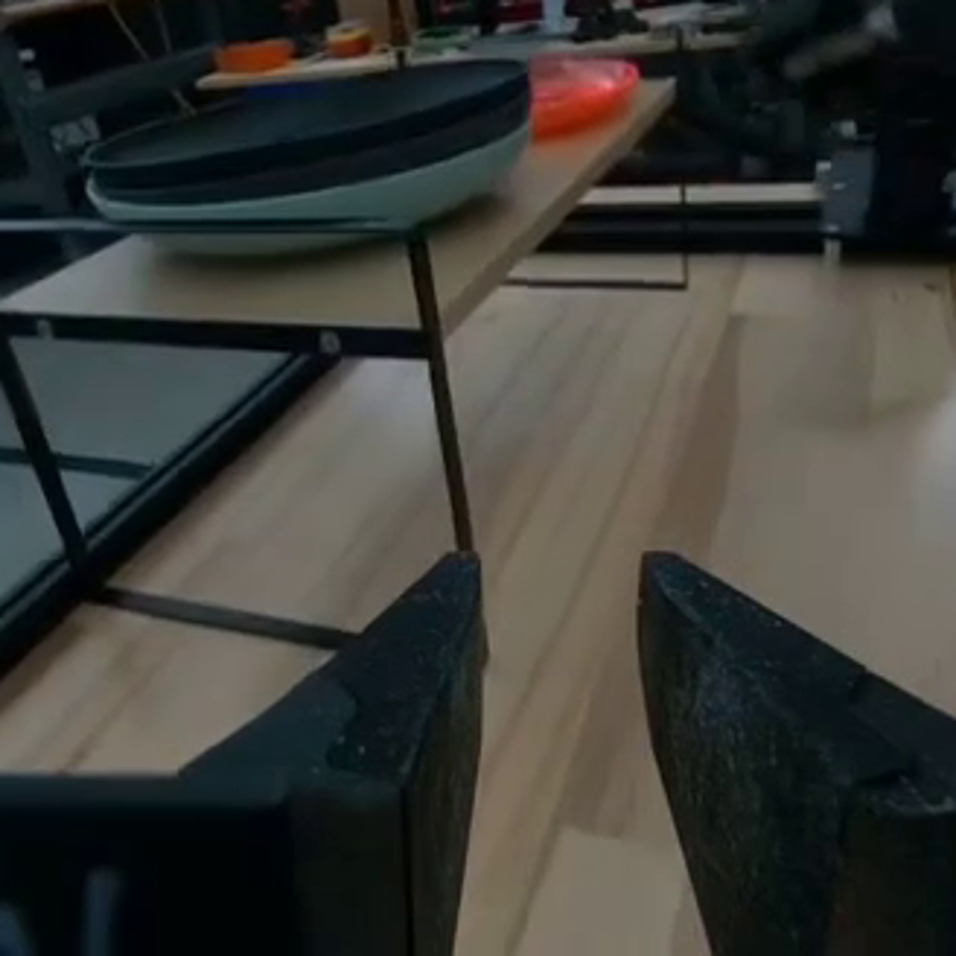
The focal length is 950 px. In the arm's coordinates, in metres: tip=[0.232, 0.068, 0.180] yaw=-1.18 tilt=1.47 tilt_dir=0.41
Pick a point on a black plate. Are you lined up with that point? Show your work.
Black plate: at (205, 158)
Spot straight below the gripper: below the picture
Gap right in the picture ~ -0.109 m
Gap up in the picture ~ 0.252 m
Picture right, in the arm's axes = (cos(yaw), sin(yaw)) = (cos(-1.18), sin(-1.18)) = (0.381, -0.925)
Picture up, in the arm's axes = (-sin(yaw), cos(yaw)) = (0.925, 0.381)
Move = gap right * picture right + gap up * picture up = -0.109 * (0.381, -0.925) + 0.252 * (0.925, 0.381) = (0.192, 0.197) m
Target = tip + move = (0.232, 0.068) + (0.192, 0.197) = (0.424, 0.265) m
Distance to move = sqrt(0.192**2 + 0.197**2) = 0.275 m
Lined up (within 0.02 m)? 0.275 >= 0.02, so no
